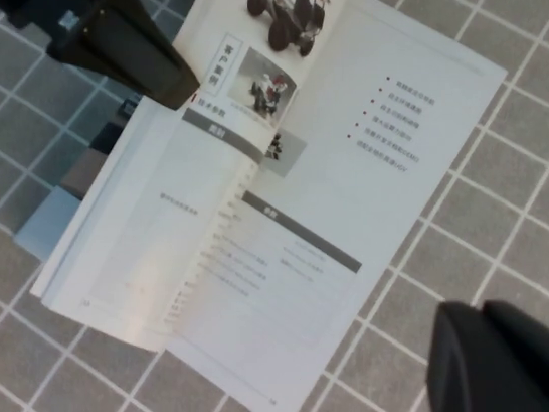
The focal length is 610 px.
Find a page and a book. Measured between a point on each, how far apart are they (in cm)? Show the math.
Page: pixel (389, 105), depth: about 42.7 cm
Book: pixel (243, 216), depth: about 40.0 cm
Gap in the image plane: about 12.7 cm
Depth gap = 42.7 - 40.0 = 2.7 cm
Total distance = sqrt(gap in the image plane^2 + depth gap^2) = sqrt(12.7^2 + 2.7^2) = 13.0 cm
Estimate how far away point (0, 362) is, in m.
0.383
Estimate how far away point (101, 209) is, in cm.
33.9
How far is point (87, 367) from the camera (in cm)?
38.2
